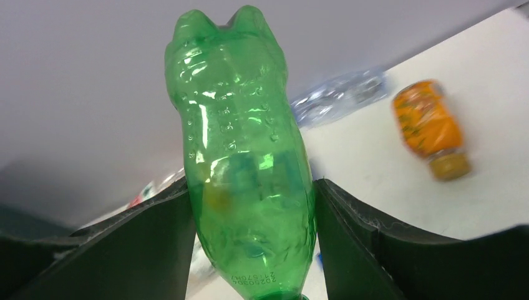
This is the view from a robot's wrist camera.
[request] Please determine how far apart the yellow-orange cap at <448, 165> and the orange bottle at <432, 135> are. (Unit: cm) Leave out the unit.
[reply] 3.7
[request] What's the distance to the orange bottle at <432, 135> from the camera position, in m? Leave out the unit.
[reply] 0.309
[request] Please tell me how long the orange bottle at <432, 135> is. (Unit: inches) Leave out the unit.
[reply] 4.8
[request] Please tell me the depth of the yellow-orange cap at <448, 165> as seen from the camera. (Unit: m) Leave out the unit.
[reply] 0.300
